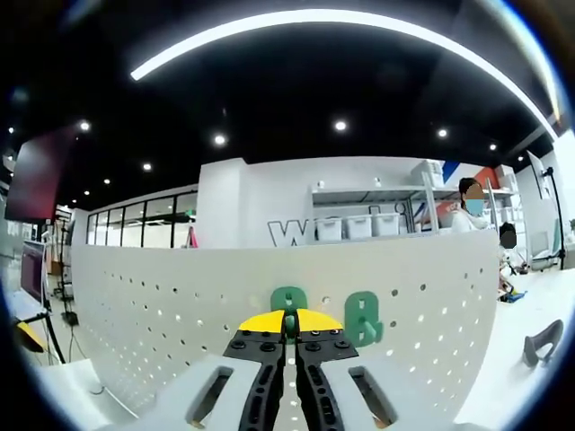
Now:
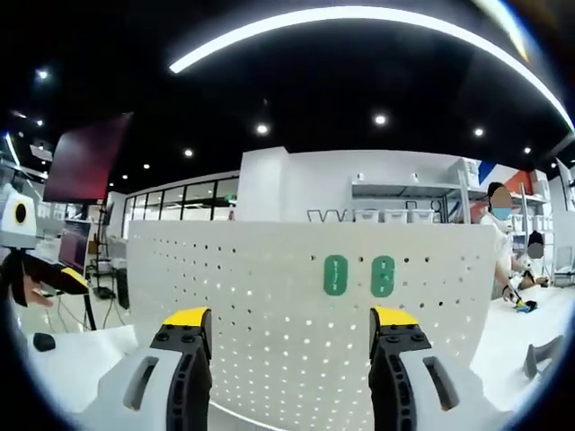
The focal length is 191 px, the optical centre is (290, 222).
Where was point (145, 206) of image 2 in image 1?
[108, 224]
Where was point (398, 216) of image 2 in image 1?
[362, 222]
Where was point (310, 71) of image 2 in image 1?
[270, 78]
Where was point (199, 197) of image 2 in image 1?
[159, 213]
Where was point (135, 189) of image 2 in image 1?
[97, 205]
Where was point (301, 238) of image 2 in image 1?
[236, 274]
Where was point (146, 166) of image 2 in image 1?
[107, 181]
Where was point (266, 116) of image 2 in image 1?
[224, 126]
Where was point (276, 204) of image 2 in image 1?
[235, 217]
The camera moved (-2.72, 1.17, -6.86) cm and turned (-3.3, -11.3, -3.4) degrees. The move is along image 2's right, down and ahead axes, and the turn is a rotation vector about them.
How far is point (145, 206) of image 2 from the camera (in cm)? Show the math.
Match in image 1: (108, 224)
Lens distortion: too large to triangulate
Depth ≈ 483.4 cm
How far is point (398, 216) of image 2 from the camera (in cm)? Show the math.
Match in image 1: (362, 222)
Lens distortion: too large to triangulate
Depth ≈ 180.3 cm
